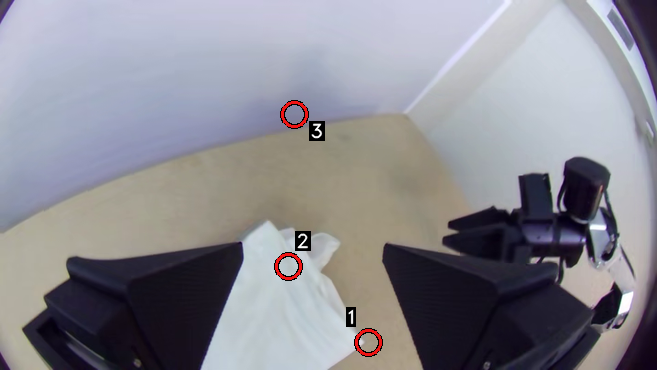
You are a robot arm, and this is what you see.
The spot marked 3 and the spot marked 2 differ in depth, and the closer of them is the spot marked 2.
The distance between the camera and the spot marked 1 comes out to 29 cm.
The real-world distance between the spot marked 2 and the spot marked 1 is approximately 17 cm.
